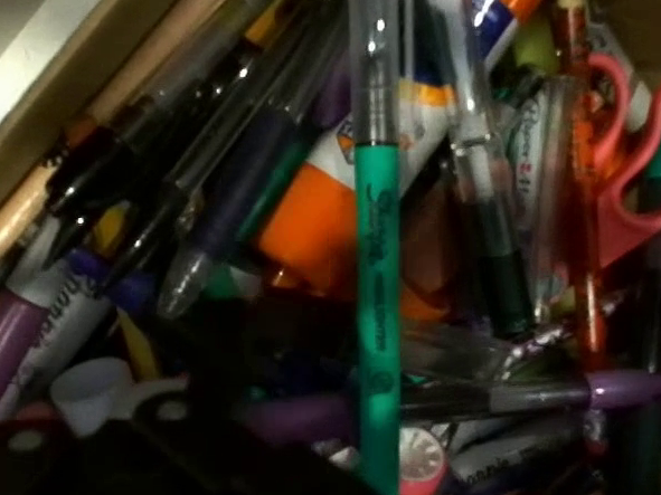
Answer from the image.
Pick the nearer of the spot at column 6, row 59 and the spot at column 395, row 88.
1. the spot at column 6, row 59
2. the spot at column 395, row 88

2.

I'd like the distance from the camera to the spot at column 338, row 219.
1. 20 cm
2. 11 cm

1.

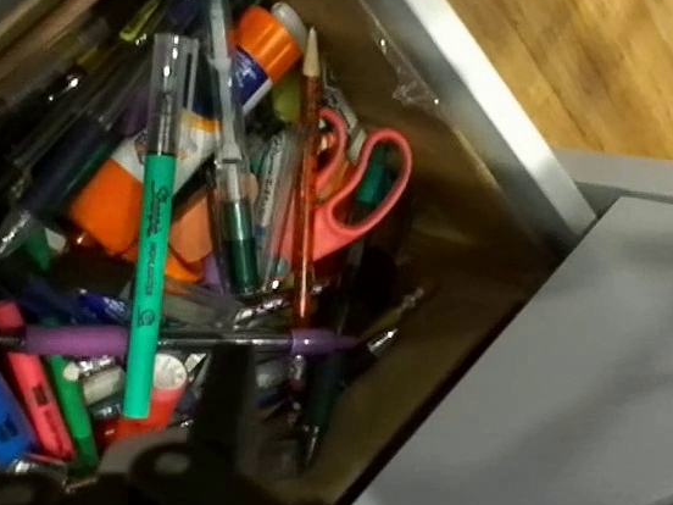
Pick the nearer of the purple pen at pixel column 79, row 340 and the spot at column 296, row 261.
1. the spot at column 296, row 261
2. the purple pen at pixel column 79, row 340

2.

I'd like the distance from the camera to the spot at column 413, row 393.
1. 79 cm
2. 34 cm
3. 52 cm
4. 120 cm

2.

